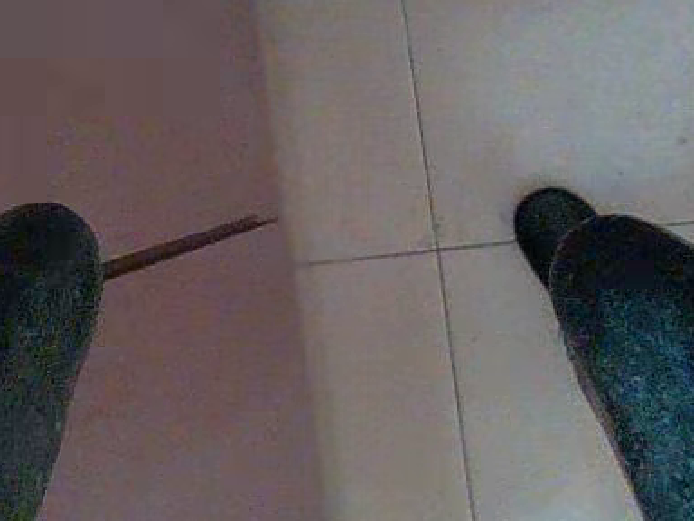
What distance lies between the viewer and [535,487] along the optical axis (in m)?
0.714

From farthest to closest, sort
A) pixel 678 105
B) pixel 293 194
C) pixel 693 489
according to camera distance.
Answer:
pixel 293 194
pixel 678 105
pixel 693 489

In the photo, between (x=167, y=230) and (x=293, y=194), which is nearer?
(x=167, y=230)

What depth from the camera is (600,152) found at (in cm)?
65.0

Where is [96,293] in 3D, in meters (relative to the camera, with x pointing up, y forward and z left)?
(-0.005, 0.099, 0.035)

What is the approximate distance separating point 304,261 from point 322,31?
0.740 ft

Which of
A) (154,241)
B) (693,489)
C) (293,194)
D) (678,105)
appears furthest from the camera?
(293,194)

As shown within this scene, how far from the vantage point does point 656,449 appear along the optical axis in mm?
82

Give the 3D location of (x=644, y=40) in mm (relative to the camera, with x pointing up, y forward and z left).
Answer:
(188, 627, -253)

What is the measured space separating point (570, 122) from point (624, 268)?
23.49 inches

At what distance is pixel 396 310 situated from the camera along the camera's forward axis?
28.11 inches

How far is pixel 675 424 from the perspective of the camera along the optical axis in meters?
0.079

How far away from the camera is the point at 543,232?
0.648m

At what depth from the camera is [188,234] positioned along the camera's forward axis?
1.588 ft

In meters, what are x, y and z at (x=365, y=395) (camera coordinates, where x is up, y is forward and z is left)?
(-0.133, 0.736, -0.017)

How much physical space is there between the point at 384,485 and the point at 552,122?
389 mm

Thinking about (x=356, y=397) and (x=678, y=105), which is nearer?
(x=678, y=105)

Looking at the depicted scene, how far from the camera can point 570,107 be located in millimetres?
648

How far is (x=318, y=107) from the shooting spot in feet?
2.282

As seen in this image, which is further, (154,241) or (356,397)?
(356,397)

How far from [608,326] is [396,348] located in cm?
63.5

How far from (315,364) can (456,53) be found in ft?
1.092
